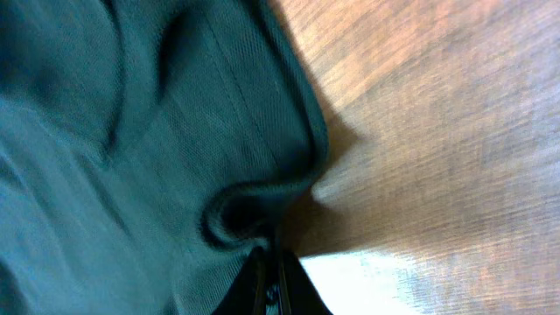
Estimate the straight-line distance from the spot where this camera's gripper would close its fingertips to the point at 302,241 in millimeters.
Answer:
11

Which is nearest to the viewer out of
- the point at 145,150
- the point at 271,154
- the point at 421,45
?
the point at 421,45

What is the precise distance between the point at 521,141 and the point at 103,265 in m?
0.19

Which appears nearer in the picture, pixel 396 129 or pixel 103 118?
pixel 396 129

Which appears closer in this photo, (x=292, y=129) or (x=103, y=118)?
(x=292, y=129)

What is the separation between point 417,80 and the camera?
66 millimetres

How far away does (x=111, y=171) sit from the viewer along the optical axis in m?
0.12

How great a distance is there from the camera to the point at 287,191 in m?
0.09

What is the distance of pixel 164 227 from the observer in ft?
0.39

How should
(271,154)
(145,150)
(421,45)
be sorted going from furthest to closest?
(145,150), (271,154), (421,45)

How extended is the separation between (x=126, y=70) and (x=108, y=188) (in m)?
0.06

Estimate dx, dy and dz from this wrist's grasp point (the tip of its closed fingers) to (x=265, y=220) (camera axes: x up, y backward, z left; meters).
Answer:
(0.013, -0.003, 0.004)

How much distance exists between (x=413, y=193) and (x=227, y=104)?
0.194 feet

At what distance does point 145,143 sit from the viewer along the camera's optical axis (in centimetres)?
10.9

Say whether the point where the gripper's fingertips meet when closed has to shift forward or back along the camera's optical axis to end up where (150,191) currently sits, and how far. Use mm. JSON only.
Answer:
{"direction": "forward", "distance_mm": 22}

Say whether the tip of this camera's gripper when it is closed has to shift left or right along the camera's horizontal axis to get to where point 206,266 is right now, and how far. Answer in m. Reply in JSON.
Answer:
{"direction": "left", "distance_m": 0.029}

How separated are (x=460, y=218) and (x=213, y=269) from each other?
0.09 m

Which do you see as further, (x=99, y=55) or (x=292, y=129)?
(x=99, y=55)

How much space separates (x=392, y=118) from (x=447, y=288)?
52 millimetres

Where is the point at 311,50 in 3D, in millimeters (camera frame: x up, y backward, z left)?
(28, -74, -9)

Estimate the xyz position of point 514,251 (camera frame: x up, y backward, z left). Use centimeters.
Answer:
(-2.4, -7.0, -5.9)

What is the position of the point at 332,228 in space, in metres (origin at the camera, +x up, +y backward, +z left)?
(-0.023, -0.090, -0.018)

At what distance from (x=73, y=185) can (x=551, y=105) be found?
18.1cm

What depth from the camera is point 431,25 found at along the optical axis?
6.1 centimetres

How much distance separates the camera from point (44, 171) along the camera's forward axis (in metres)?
0.15

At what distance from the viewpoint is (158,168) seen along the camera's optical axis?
11.0cm

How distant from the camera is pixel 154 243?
128mm
